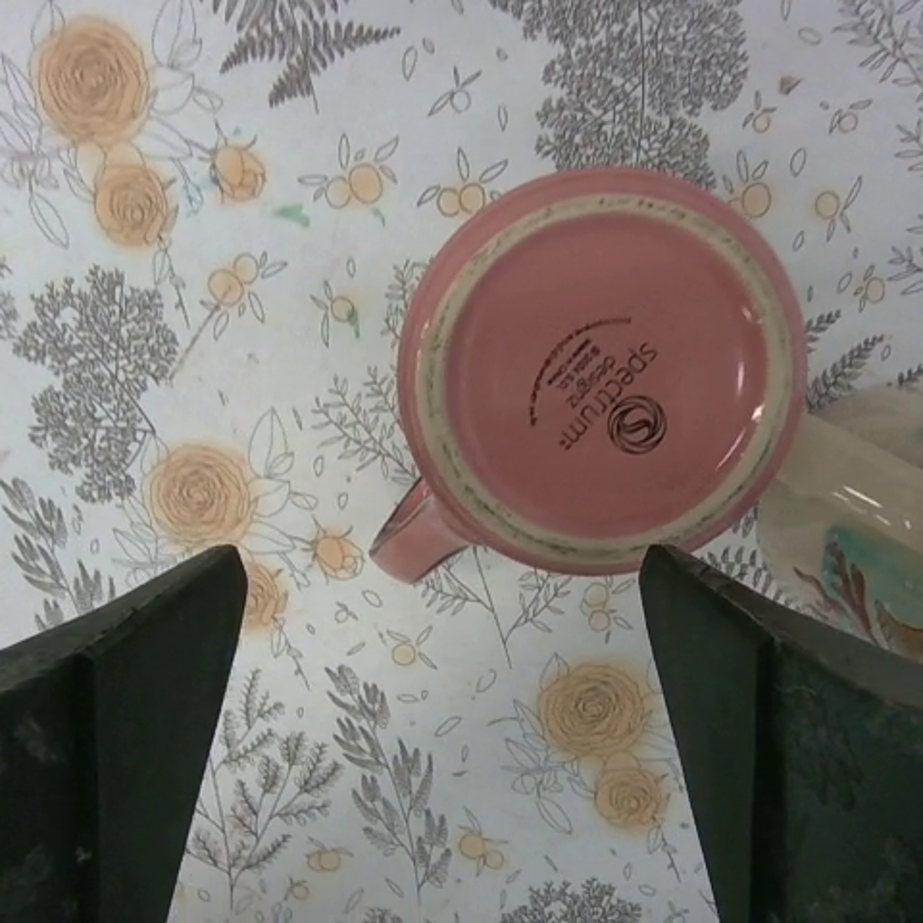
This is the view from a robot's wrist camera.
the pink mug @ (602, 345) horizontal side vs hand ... right
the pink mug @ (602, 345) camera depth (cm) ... 15.4
